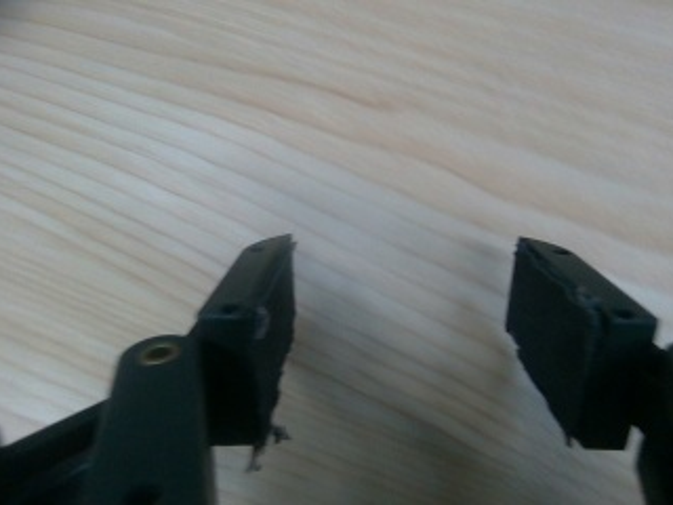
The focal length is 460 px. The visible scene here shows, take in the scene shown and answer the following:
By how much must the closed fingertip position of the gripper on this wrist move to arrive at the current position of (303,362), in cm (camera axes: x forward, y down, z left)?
(1.4, 2.4, 2.3)

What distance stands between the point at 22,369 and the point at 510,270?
0.460 ft

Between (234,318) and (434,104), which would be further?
(434,104)

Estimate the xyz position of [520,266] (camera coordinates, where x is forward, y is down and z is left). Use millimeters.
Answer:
(93, 3, -38)

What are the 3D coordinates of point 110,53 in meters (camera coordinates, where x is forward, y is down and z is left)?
(0.176, -0.075, 0.085)

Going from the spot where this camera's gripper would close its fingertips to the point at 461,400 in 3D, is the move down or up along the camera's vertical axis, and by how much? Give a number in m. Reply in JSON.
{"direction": "down", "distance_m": 0.033}

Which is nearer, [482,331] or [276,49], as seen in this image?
[482,331]

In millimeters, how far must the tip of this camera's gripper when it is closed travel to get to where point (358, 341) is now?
26

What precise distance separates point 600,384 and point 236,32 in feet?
0.57

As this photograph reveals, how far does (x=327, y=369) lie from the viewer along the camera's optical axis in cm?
12.5

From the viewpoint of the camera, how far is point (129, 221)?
0.475 feet

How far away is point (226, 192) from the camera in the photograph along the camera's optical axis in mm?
149

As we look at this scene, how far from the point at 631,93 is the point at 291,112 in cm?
12.7

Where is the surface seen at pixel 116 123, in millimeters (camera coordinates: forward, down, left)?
(161, -45, 76)

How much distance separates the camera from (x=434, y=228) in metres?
0.14

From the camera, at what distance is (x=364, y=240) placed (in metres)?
0.14

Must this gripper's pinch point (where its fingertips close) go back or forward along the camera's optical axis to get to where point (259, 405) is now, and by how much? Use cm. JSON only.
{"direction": "back", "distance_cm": 3.8}

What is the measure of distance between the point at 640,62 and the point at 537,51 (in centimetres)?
4.0

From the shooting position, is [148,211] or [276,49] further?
[276,49]

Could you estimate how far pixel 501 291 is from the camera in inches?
5.25

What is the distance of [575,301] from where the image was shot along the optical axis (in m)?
0.07

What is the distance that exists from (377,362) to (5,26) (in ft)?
0.62

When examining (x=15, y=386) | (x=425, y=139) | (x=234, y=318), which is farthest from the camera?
(x=425, y=139)

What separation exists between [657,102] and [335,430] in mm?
163

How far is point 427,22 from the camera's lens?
18.2cm

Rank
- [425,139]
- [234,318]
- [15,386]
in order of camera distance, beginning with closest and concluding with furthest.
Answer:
[234,318] → [15,386] → [425,139]

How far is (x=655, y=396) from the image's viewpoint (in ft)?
0.21
